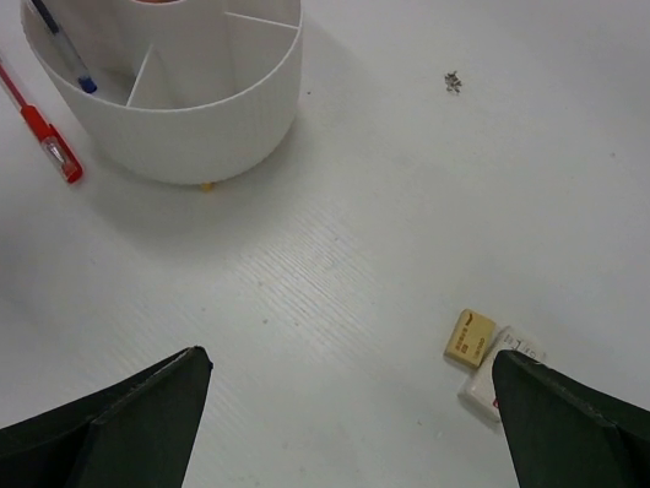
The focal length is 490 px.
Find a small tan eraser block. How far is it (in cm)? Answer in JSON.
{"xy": [472, 331], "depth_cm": 30.7}
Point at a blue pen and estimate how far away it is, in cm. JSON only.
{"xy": [64, 43], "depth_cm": 26.7}
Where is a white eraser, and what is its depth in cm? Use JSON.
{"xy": [478, 391], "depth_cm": 29.3}
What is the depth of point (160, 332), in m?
0.296
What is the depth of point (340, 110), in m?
0.363
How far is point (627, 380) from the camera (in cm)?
32.2
